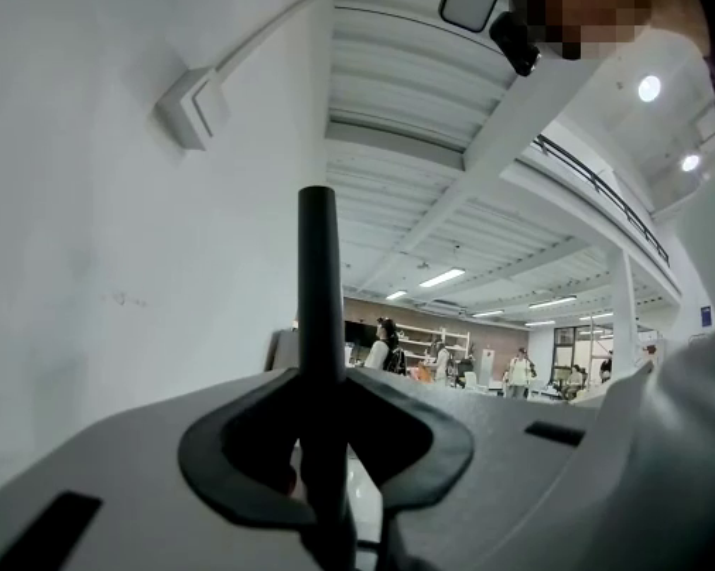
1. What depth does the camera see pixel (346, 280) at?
Approximately 564.7 centimeters.
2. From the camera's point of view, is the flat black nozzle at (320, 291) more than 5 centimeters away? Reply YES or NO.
YES
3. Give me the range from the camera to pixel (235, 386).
7.9 centimeters.
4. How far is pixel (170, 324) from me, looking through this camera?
Roughly 27.5 centimeters.
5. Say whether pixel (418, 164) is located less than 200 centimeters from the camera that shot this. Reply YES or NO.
YES
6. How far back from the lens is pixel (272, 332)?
It's 110.8 centimeters away.
